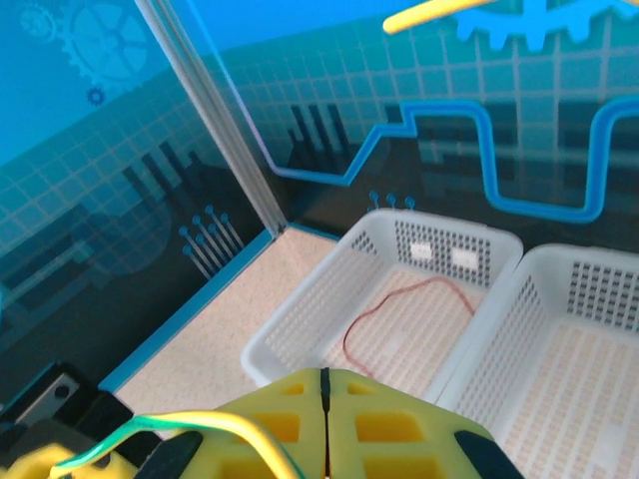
Prompt: From where this photo was taken, how far away is point <455, 305>? Tell me briefly.
Response: About 58.9 cm from the camera.

Prompt: What's the z-distance of point <119, 49> from the camera? Tell me briefly.
Response: Close to 67.1 cm.

Prompt: Which of point <93, 87> and point <222, 261> is at the front, depth-wise? Tell me briefly.
Response: point <93, 87>

Prompt: From the camera, how far is point <24, 360>? Tell me briefly.
Response: Depth: 67.8 cm.

Prompt: Please estimate how far point <24, 360> lies from point <370, 222>. Tell me briefly.
Response: Straight line: 65.1 cm.

